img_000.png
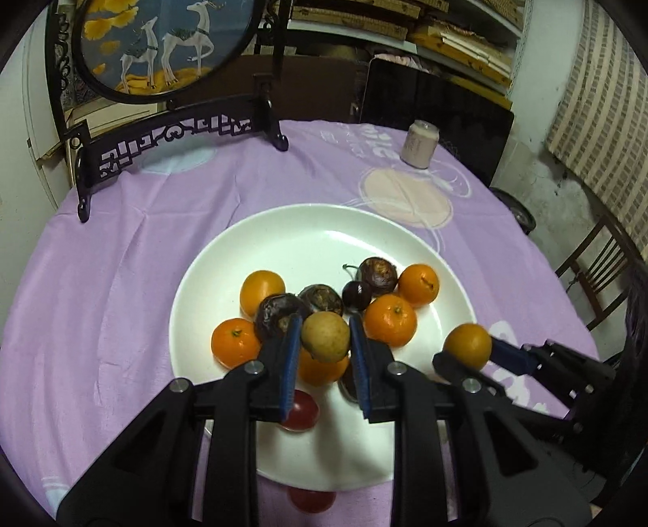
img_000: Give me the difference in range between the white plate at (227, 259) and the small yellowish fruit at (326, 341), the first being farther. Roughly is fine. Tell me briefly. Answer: 11 centimeters more distance.
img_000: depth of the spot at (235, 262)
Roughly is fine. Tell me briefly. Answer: Maybe 22 centimeters.
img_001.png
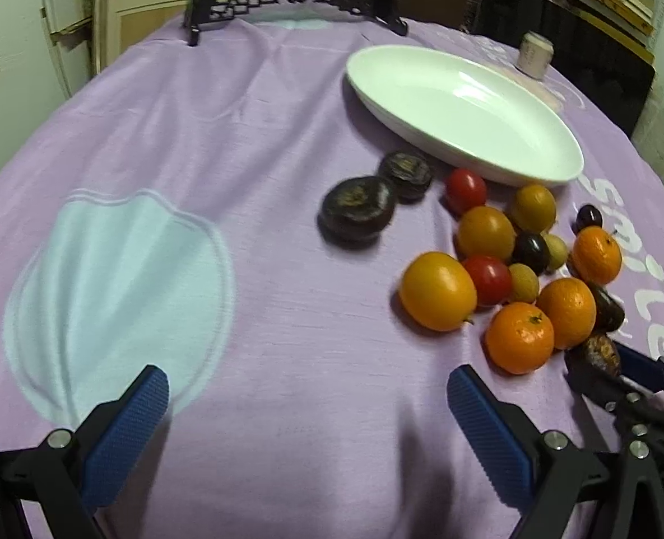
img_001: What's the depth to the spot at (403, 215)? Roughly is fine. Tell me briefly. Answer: Somewhere near 22 centimeters.
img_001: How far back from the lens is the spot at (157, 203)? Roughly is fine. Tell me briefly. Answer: Looks like 19 centimeters.
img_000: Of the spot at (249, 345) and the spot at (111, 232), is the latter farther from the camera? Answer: yes
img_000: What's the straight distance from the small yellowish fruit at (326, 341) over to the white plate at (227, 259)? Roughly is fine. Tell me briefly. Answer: Close to 14 centimeters.
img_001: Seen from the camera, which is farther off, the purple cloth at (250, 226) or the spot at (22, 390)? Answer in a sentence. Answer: The more distant is the purple cloth at (250, 226).
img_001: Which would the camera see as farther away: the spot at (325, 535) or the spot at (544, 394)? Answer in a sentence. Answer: The spot at (544, 394) is further.
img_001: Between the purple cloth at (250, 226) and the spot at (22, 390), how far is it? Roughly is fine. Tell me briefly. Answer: Close to 15 centimeters.
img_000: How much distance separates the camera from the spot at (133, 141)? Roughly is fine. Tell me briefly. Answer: Maybe 29 centimeters.
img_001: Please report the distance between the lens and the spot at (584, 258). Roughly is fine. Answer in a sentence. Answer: It's about 20 centimeters away.
